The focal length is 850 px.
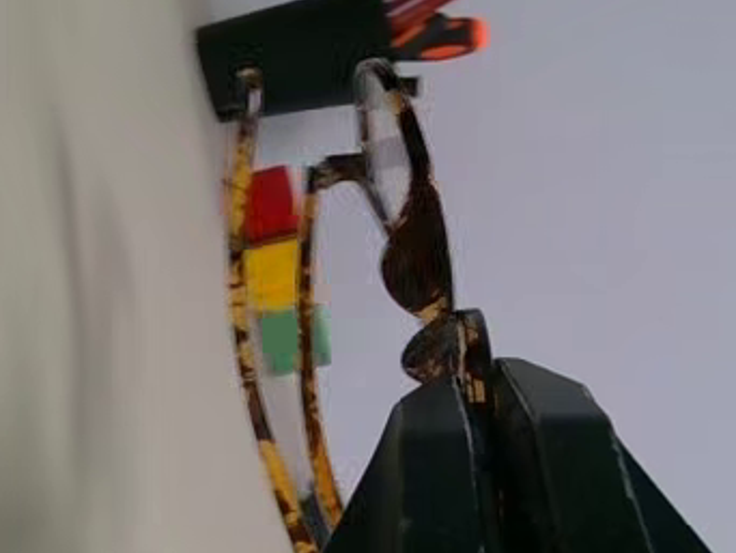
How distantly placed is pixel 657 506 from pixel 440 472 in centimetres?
1.8

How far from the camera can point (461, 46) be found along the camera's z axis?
0.57m

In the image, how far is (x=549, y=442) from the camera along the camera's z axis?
72 mm

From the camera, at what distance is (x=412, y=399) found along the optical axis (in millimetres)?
84

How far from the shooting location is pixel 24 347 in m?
0.16

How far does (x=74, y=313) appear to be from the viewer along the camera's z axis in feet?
0.63

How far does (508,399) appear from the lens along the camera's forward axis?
83 mm

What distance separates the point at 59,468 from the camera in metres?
0.16

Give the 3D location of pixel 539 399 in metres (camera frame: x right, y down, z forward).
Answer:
(0.016, 0.012, 0.080)

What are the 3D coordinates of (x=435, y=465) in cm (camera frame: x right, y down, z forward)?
(0.6, 1.6, 7.2)

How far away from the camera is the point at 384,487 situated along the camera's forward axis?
7.1 cm

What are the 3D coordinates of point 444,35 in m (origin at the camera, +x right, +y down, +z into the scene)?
(0.051, -0.156, 0.569)

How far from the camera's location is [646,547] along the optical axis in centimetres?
6.4
